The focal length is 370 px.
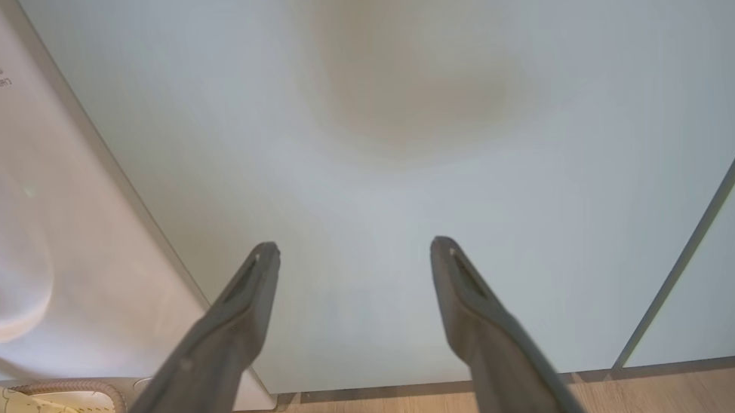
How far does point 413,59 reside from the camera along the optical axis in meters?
0.192

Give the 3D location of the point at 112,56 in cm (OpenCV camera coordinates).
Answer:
(-13.3, -7.9, 18.4)

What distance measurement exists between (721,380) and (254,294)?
2.159ft

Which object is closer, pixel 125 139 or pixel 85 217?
pixel 125 139

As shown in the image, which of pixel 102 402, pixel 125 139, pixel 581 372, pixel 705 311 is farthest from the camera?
pixel 581 372

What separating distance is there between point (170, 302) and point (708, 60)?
422mm

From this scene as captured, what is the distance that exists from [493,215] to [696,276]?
8.57 inches

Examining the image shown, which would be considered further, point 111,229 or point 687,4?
point 111,229

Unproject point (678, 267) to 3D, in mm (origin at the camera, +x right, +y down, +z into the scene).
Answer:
(269, 53, 316)

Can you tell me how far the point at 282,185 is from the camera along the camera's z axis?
0.796 ft

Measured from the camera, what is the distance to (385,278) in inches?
12.24

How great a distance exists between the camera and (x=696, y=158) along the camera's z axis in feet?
0.792

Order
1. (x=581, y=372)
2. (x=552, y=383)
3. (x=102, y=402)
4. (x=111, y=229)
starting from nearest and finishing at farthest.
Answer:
(x=552, y=383)
(x=111, y=229)
(x=102, y=402)
(x=581, y=372)

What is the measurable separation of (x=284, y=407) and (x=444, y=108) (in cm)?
48.2

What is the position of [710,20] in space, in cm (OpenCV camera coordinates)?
(17.7, -9.6, 18.4)

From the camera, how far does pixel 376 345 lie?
38.3 centimetres

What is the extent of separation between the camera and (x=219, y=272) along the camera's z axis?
0.299 metres

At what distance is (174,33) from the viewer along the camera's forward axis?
0.178 meters

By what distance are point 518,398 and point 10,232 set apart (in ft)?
1.296

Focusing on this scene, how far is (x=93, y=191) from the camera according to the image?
241 millimetres

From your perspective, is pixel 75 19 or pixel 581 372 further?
pixel 581 372

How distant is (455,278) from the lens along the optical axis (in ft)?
0.274

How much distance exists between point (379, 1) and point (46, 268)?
34.4cm
